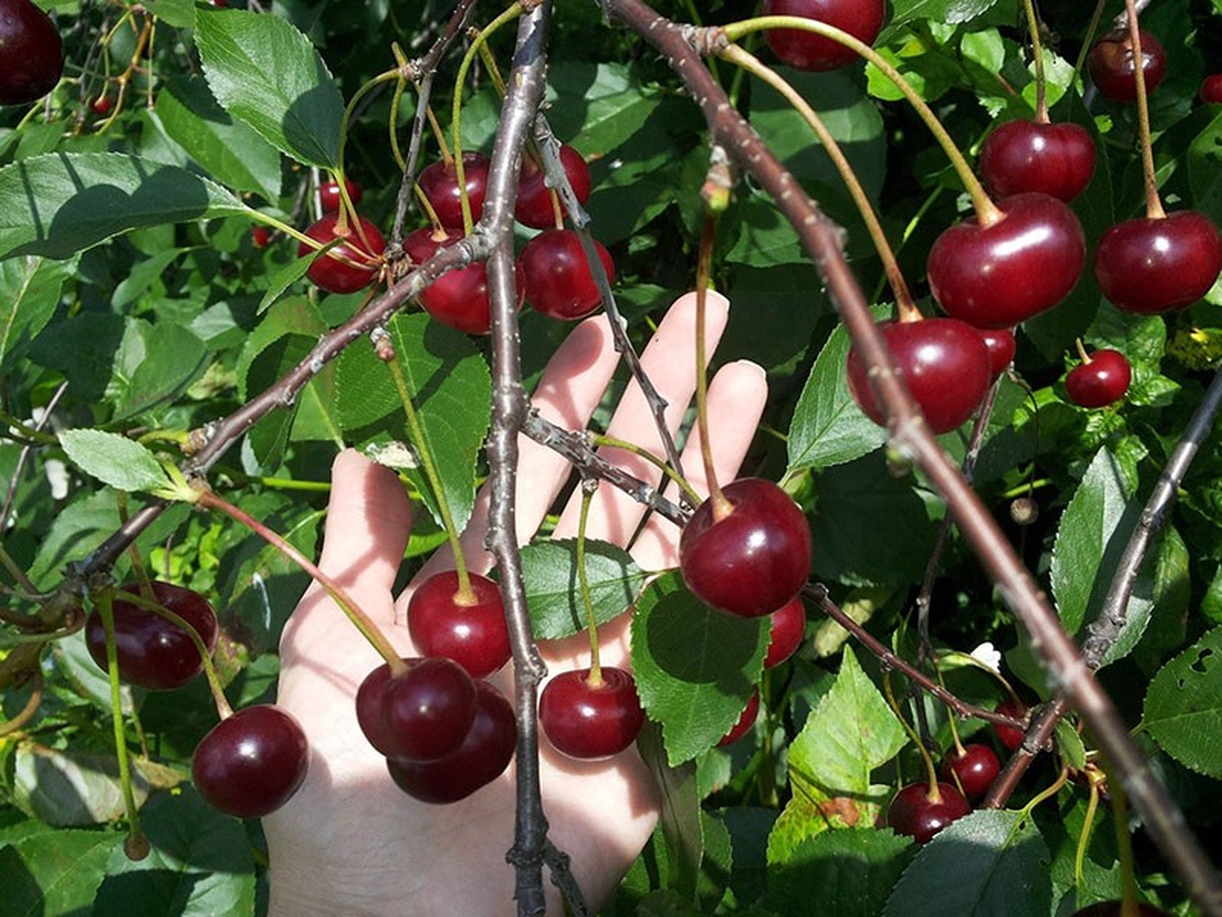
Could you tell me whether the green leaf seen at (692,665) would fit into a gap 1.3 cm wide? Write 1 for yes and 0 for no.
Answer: 0
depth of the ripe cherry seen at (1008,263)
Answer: 24.3 cm
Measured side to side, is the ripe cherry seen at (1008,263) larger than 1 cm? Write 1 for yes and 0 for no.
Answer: 1
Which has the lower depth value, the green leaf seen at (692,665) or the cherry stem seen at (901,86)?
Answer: the cherry stem
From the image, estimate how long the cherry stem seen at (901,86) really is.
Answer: 4.5 cm
